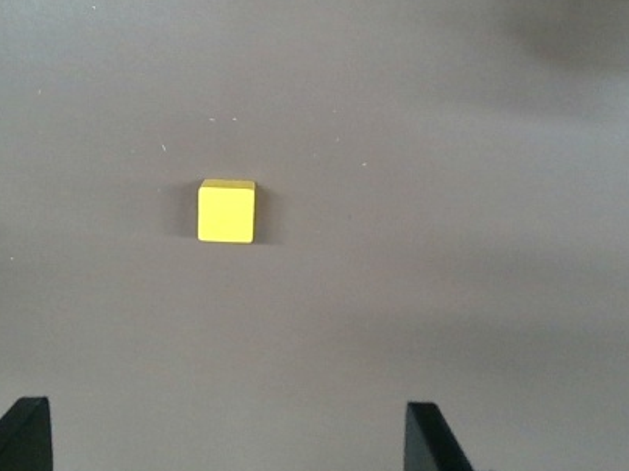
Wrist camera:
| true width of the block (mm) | 55 |
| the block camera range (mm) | 542 |
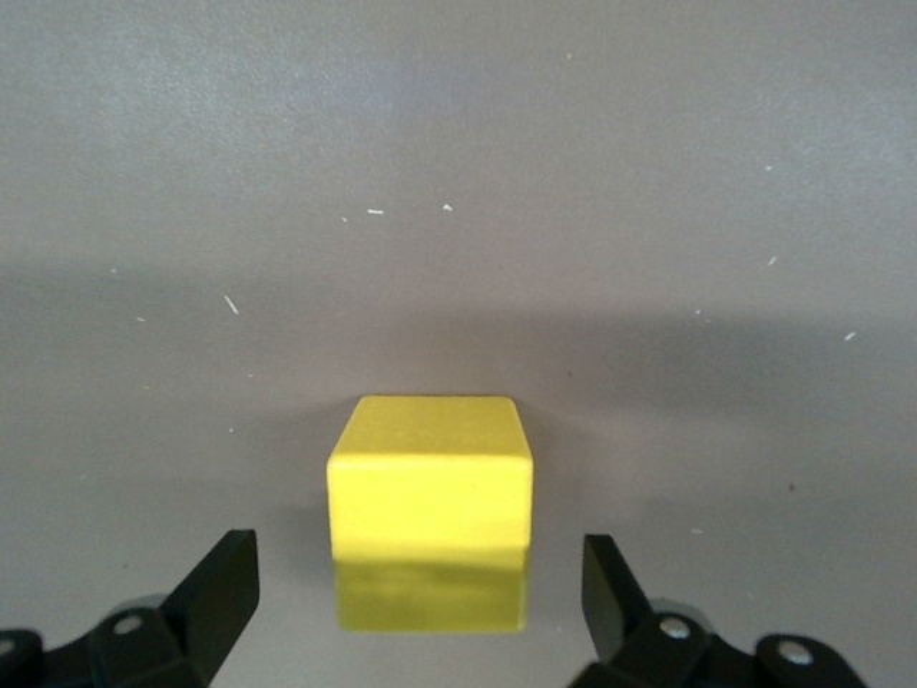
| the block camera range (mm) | 133 |
